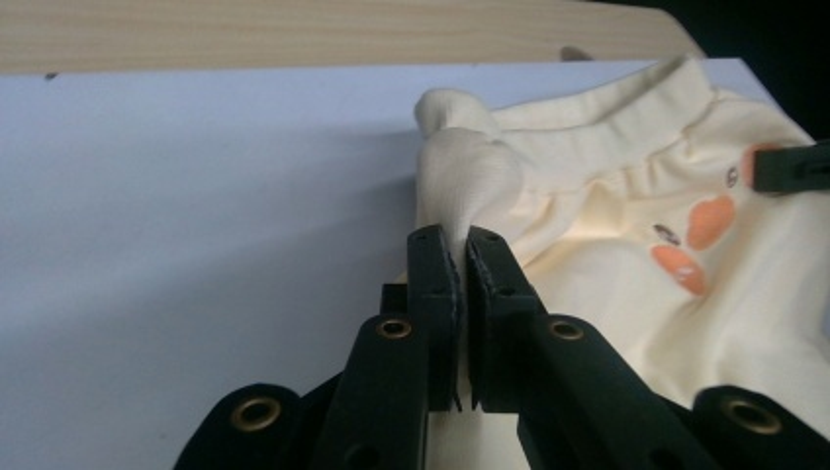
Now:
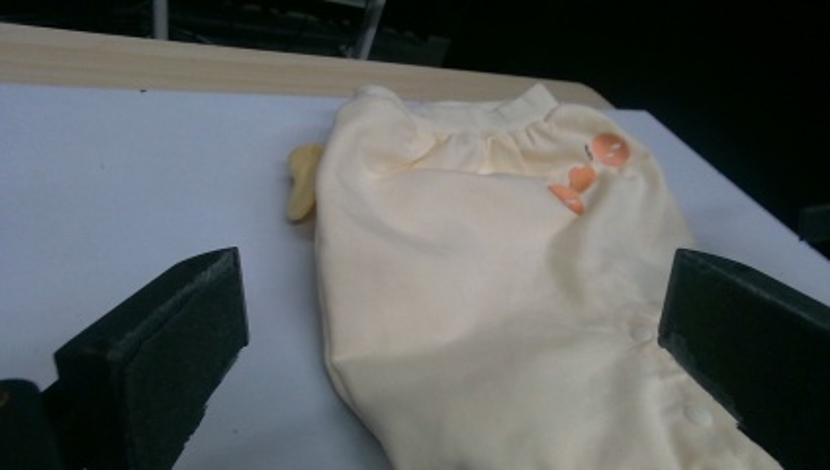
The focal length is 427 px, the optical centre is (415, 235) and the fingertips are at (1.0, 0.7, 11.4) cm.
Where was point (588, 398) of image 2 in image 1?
out of view
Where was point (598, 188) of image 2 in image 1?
[733, 238]
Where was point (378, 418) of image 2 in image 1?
out of view
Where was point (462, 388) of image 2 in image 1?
out of view
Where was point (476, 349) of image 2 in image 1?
out of view
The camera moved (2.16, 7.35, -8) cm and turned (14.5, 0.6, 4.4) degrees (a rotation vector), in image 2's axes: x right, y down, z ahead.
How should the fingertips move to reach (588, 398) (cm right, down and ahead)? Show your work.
Match in image 1: out of view, so can't triangulate
Estimated depth: about 17.3 cm
Right of the camera = (x - centre x) * depth / focal length = (588 - 415) * 17.3 / 427 = 7.0 cm
Down from the camera = (y - centre y) * depth / focal length = (398 - 235) * 17.3 / 427 = 6.6 cm
From the fingertips = (right, down, depth) - fingertips = (7.0, 6.6, 17.3) - (1.0, 0.7, 11.4) = (6.0, 5.9, 5.9) cm
Between the fingers? no
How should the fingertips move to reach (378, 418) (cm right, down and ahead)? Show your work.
Match in image 1: out of view, so can't triangulate
Estimated depth: about 15.4 cm
Right of the camera = (x - centre x) * depth / focal length = (378 - 415) * 15.4 / 427 = -1.3 cm
Down from the camera = (y - centre y) * depth / focal length = (418 - 235) * 15.4 / 427 = 6.6 cm
From the fingertips = (right, down, depth) - fingertips = (-1.3, 6.6, 15.4) - (1.0, 0.7, 11.4) = (-2.3, 5.9, 4.0) cm
Between the fingers? no
